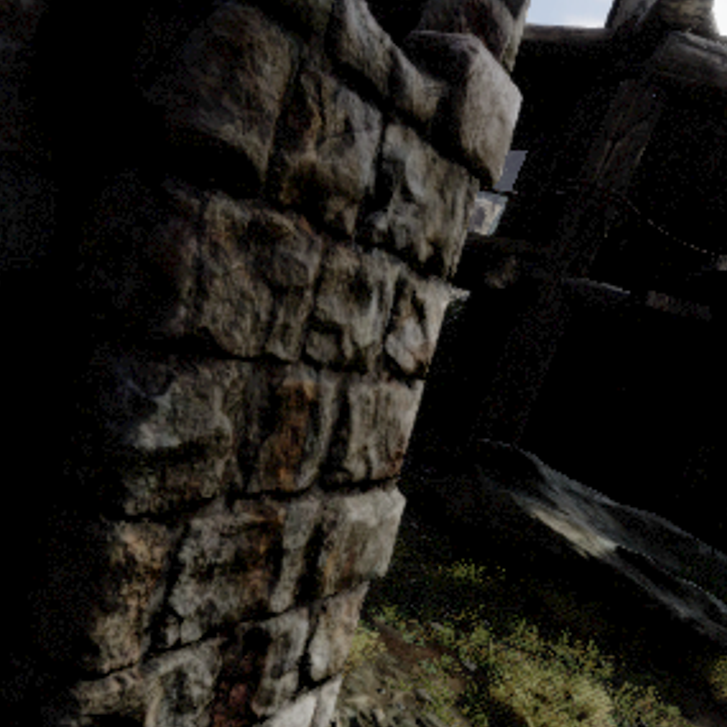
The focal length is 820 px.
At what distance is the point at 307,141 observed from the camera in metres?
1.71

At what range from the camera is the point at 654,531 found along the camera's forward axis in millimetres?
6857

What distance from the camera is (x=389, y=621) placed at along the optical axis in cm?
494

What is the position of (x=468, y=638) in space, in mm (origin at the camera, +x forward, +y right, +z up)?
(5163, 641, -1714)

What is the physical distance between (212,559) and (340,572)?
0.62 metres

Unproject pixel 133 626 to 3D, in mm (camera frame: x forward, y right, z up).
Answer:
(1648, -469, -533)

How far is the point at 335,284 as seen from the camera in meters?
1.97

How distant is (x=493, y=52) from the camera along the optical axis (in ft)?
7.96

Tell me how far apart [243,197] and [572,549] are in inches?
198

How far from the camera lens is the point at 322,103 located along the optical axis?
67.7 inches

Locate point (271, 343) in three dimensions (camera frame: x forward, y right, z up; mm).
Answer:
(1801, -207, 46)

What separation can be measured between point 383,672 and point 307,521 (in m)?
2.62

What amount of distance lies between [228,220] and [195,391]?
0.34 m

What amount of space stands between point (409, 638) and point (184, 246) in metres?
3.87

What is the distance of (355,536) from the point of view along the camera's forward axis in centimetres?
240

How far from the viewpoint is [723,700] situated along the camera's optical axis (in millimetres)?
5632

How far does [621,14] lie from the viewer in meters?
12.8
